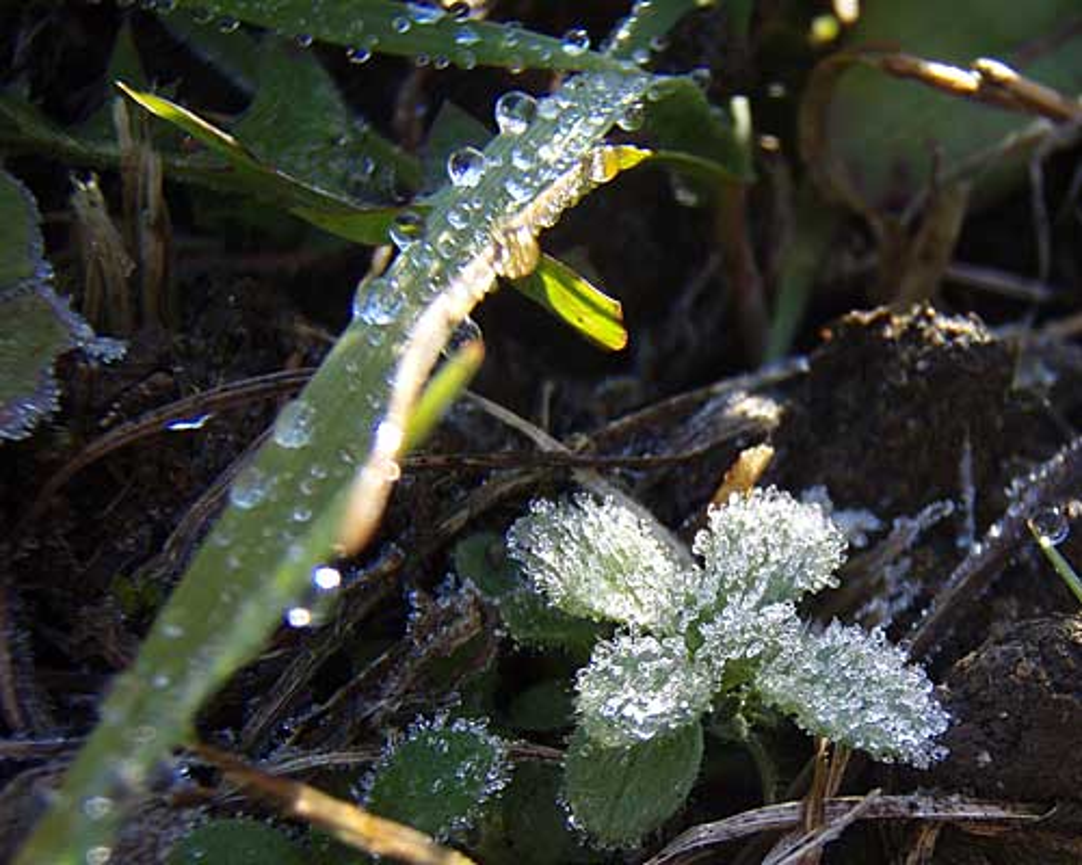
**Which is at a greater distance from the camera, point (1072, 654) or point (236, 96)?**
Point (236, 96) sits farther back.

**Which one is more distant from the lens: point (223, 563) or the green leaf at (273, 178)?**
The green leaf at (273, 178) is the more distant one.

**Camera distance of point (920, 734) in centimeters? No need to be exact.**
About 10 cm.

